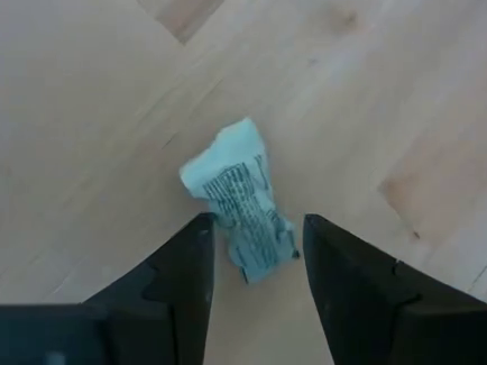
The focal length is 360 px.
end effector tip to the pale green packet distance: 2 centimetres.
